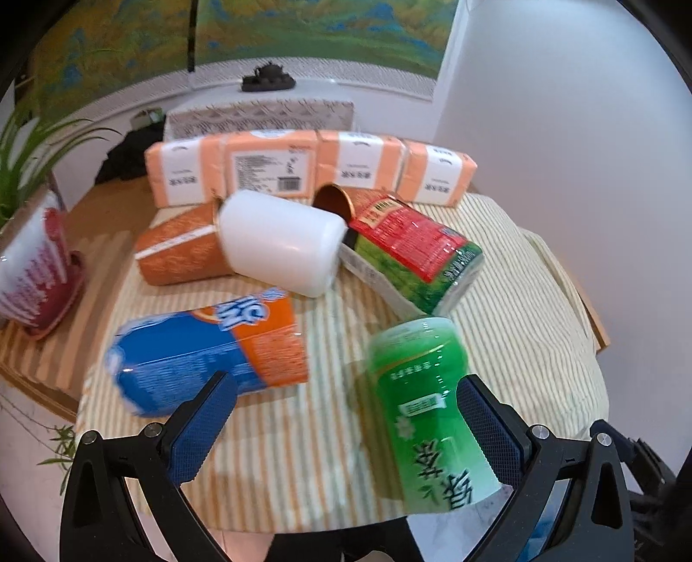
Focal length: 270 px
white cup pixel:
(279,242)
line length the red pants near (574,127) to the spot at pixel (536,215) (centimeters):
not in this picture
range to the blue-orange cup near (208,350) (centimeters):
12.8
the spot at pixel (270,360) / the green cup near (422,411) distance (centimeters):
8.8
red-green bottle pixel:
(411,255)
